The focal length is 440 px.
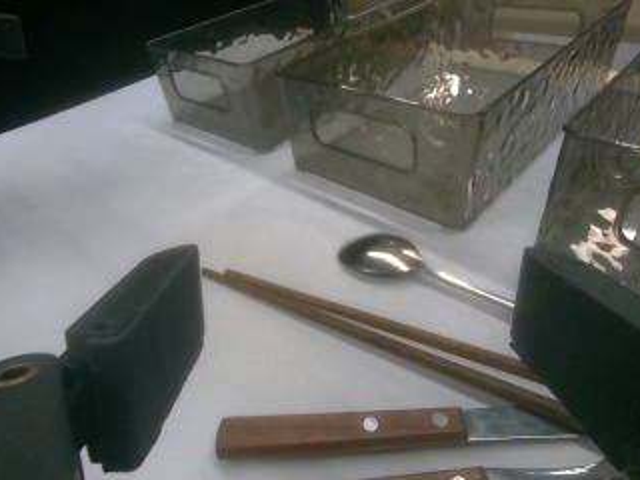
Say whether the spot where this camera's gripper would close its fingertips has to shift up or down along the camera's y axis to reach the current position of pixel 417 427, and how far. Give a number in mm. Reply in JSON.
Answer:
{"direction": "down", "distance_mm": 66}

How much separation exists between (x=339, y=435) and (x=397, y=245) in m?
0.126

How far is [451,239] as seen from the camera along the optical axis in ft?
0.865

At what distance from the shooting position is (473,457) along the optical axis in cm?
16.7

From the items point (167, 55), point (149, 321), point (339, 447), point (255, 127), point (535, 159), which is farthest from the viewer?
point (167, 55)

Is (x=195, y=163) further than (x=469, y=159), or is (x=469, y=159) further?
(x=195, y=163)

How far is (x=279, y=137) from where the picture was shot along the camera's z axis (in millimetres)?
376

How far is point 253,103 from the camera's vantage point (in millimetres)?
344

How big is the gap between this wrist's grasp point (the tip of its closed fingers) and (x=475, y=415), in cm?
10.2

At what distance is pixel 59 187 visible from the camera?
37.1cm

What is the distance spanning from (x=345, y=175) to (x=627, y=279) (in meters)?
0.176

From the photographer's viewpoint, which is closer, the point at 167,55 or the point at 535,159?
the point at 535,159

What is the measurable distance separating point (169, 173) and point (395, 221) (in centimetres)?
20.1

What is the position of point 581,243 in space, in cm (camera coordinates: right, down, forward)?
(12.9, 0.1, 21.4)

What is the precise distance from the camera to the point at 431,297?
0.231 m

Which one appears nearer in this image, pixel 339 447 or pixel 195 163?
pixel 339 447

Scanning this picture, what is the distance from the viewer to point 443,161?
0.796 feet

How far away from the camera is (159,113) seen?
47.0 centimetres

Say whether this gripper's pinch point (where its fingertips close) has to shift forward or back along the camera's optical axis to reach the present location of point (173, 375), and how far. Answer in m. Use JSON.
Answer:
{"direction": "back", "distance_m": 0.036}

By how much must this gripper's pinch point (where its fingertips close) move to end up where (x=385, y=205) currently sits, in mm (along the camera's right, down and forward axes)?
(36, -31, 187)

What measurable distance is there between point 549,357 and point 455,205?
7.05 inches

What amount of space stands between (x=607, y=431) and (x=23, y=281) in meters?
0.317

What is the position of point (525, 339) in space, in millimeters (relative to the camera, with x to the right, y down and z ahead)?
(44, 21, 94)

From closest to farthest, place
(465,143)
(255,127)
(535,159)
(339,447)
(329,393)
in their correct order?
(339,447) < (329,393) < (465,143) < (535,159) < (255,127)

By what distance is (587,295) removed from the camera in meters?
0.075

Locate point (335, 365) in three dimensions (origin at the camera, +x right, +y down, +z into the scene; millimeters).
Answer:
(7, 59, 205)
